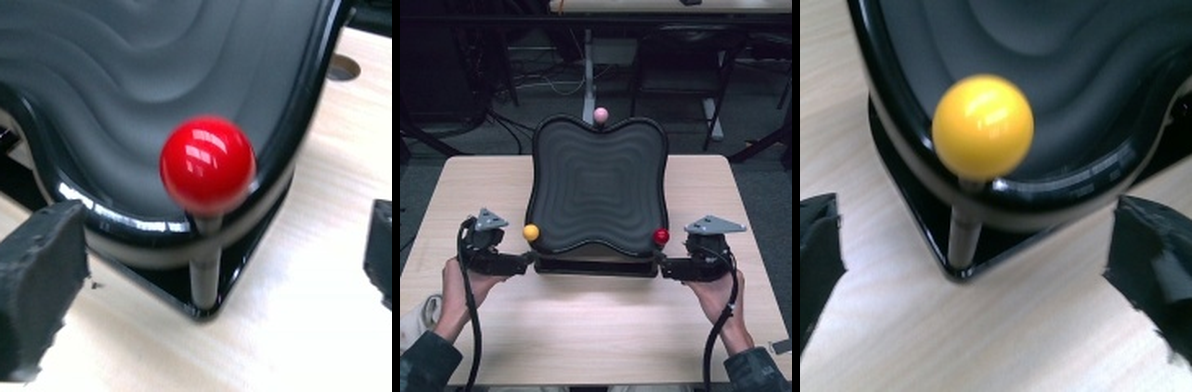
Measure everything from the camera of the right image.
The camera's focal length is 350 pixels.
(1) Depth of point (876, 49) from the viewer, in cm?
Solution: approx. 11.0 centimeters
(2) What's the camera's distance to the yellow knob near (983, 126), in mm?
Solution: approx. 87 millimeters
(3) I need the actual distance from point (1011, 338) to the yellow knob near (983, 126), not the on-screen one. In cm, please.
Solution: approx. 15.8 centimeters
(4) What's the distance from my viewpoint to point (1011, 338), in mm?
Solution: approx. 209 millimeters
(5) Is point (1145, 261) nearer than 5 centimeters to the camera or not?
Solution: no
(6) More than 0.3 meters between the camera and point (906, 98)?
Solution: no
